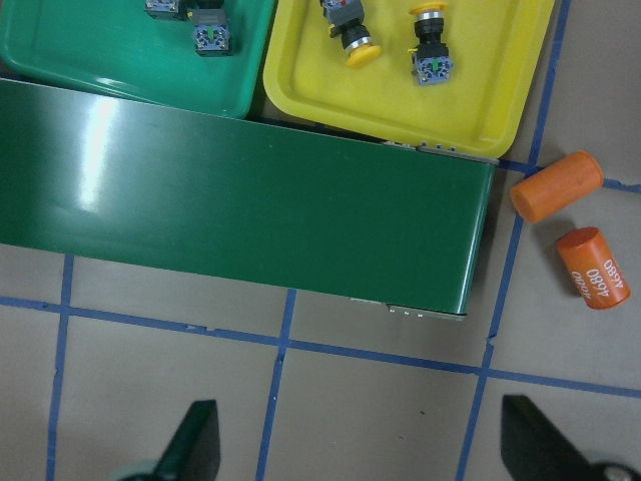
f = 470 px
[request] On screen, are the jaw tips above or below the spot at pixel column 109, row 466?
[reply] above
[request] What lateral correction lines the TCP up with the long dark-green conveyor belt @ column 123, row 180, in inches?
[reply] 7.7 inches to the left
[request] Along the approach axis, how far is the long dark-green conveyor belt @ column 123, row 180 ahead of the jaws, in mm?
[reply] 280 millimeters
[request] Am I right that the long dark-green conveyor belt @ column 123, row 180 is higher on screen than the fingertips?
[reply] yes
